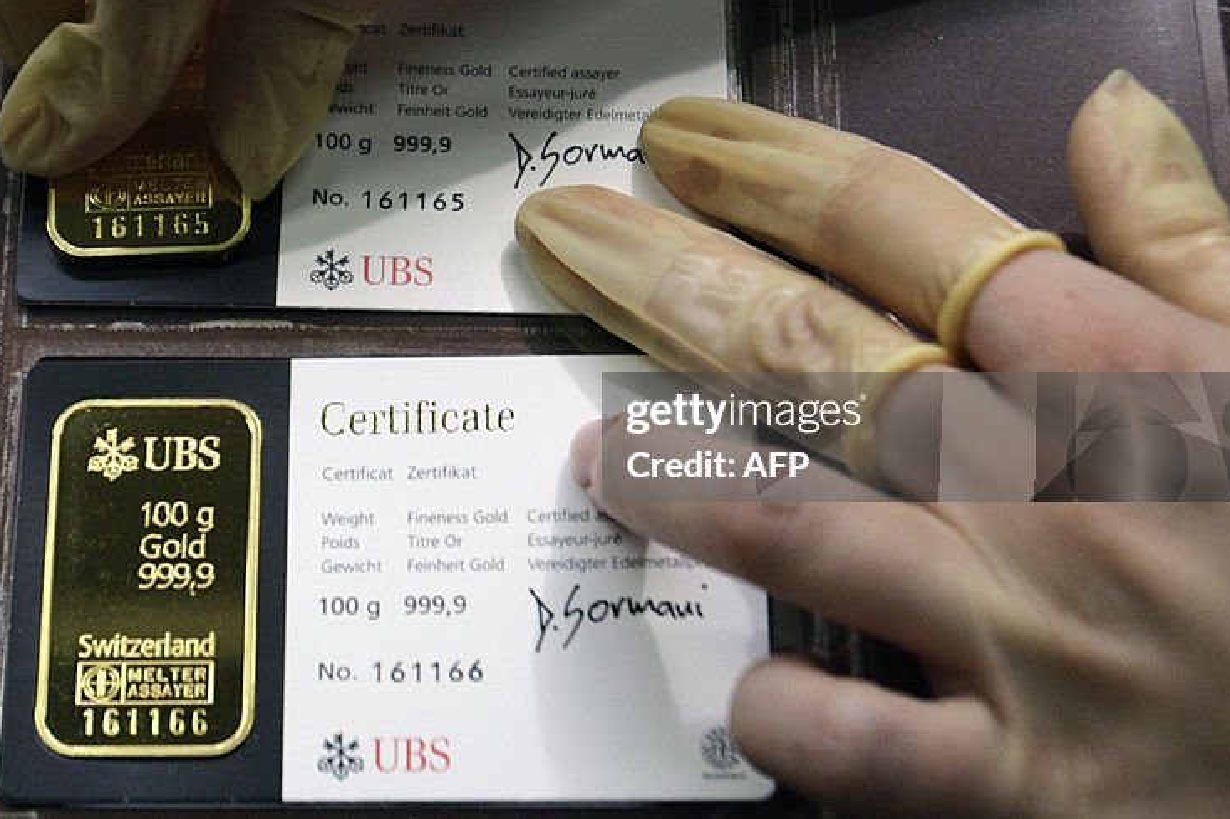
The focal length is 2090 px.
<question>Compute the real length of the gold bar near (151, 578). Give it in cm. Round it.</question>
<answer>5</answer>
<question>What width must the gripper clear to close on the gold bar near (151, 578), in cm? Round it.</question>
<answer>3</answer>
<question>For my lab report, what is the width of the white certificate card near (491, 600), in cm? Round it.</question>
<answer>7</answer>
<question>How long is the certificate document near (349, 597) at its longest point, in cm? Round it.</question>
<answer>9</answer>
